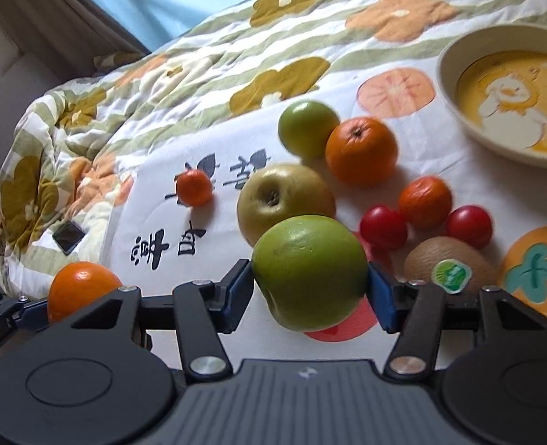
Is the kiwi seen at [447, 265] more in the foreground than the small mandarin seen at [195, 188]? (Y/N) Y
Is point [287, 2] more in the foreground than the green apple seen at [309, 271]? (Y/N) N
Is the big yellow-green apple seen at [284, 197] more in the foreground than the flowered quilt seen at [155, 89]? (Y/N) Y
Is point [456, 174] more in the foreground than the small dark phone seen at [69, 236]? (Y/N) Y
